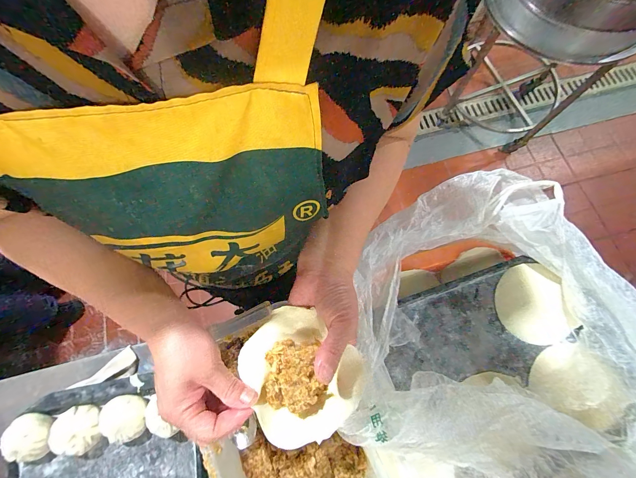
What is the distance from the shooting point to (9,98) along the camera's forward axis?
14.6 centimetres

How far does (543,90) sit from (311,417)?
1.994m

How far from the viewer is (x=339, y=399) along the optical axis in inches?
10.66

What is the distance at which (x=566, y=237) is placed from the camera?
0.393 meters

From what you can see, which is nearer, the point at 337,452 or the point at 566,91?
the point at 337,452

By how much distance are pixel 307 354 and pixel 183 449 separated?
14.64 inches

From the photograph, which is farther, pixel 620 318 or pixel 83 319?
pixel 83 319

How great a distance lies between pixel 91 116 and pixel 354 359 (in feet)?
0.932

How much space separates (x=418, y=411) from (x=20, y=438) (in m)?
0.582

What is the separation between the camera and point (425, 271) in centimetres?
49.5

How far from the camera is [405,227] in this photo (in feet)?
1.483

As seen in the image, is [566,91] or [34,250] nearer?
[34,250]

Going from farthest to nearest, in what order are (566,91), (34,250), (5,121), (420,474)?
(566,91) → (420,474) → (34,250) → (5,121)

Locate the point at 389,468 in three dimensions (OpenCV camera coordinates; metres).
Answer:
(0.099, 0.319, 0.395)

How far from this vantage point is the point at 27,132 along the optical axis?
6.23 inches

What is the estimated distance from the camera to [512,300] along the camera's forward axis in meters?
0.509

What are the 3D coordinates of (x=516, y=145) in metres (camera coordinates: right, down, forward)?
(0.966, -0.456, 1.381)

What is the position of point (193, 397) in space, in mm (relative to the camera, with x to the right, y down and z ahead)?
(-109, 139, 249)

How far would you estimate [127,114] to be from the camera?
0.165m

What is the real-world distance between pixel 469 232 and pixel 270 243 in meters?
0.322

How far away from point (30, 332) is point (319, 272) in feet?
4.470

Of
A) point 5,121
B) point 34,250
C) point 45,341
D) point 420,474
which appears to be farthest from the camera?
point 45,341

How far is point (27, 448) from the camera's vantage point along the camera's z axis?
1.393ft
